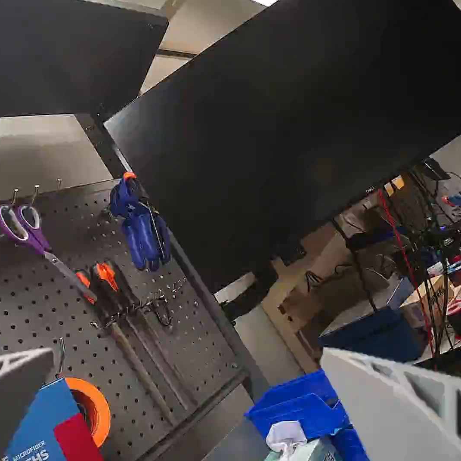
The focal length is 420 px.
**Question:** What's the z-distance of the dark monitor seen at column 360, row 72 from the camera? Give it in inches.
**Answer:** 25.5 in.

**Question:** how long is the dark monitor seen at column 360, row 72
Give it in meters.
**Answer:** 0.601 m.

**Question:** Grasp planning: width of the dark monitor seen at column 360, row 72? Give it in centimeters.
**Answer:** 34.3 cm.

